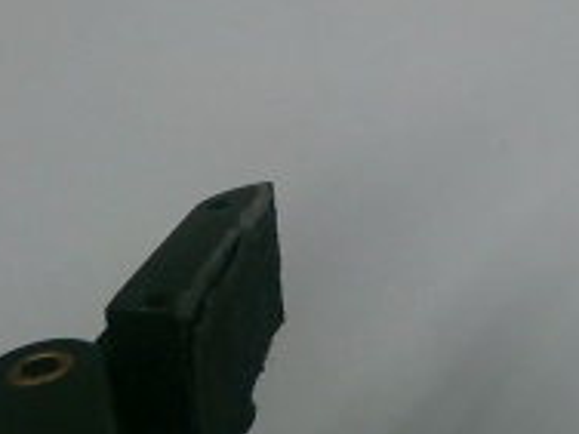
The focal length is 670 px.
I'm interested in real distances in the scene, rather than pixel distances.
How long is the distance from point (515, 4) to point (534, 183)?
0.277 feet

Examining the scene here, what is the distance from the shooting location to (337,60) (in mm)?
236

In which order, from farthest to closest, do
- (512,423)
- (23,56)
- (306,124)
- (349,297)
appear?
1. (23,56)
2. (306,124)
3. (349,297)
4. (512,423)

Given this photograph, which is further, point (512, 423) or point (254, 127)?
point (254, 127)

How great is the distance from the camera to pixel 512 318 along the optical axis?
18.1 centimetres

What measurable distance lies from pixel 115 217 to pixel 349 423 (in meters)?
0.09

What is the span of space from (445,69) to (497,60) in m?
0.02

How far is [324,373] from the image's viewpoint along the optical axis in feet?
0.58

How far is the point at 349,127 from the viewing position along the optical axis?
22.0 centimetres

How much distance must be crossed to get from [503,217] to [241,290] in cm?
13.2

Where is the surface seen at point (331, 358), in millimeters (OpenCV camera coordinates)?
(12, 37, 180)

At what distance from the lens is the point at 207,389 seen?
0.252 ft

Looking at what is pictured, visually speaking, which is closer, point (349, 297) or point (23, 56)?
point (349, 297)

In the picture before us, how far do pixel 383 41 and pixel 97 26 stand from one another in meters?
0.10

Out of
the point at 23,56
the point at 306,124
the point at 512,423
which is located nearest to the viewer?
the point at 512,423

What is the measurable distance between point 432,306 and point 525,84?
0.305 ft

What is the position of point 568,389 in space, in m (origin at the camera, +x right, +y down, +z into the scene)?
(0.074, 0.046, 0.169)

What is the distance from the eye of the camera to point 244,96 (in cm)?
23.0

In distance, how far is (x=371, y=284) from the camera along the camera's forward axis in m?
0.19

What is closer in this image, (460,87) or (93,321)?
(93,321)

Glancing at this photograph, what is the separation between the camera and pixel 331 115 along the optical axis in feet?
0.73

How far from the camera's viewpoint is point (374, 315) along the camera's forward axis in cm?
18.5

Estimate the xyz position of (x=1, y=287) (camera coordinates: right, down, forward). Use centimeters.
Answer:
(-7.5, 1.9, 19.9)
